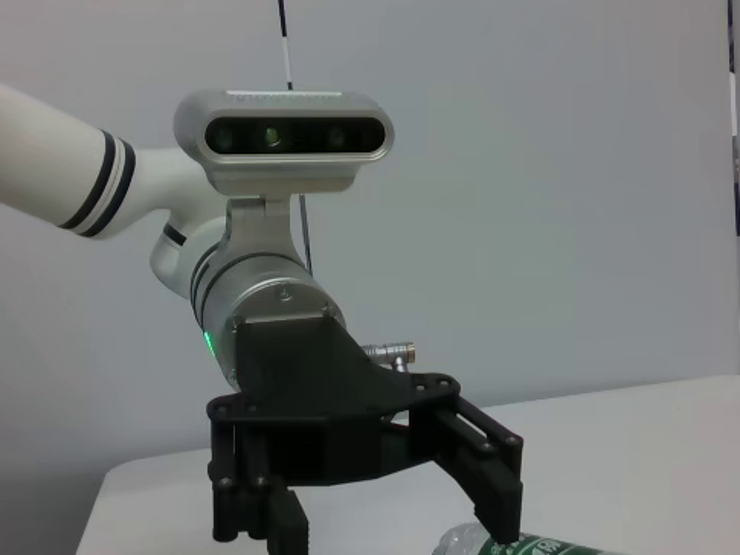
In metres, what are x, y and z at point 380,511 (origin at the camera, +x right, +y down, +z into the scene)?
(0.008, 0.163, 0.647)

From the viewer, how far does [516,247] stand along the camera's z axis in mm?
850

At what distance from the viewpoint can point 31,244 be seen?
0.800 m

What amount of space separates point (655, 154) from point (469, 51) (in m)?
0.199

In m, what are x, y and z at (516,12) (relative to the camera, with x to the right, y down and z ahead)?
(0.130, -0.236, 0.816)

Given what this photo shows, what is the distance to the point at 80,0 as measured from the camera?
2.547 feet

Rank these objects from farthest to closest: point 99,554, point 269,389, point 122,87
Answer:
point 122,87 → point 99,554 → point 269,389

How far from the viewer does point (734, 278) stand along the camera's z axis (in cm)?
87.5

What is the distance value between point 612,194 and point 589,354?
15.3 centimetres

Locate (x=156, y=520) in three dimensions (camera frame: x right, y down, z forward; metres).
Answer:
(-0.152, 0.173, 0.670)

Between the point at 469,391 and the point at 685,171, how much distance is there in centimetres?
28.7

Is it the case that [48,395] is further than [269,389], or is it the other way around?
[48,395]

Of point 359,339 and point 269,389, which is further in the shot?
point 359,339

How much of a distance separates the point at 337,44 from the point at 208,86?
4.64 inches

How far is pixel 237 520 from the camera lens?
294 mm

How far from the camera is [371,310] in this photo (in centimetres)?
84.6

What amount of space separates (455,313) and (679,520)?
313mm

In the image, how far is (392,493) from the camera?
0.676 m

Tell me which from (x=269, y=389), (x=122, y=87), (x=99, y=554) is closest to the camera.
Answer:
(x=269, y=389)

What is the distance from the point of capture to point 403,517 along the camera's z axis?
0.635 m

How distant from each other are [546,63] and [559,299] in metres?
0.218

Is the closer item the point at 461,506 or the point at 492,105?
the point at 461,506

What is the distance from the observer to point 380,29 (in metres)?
0.806
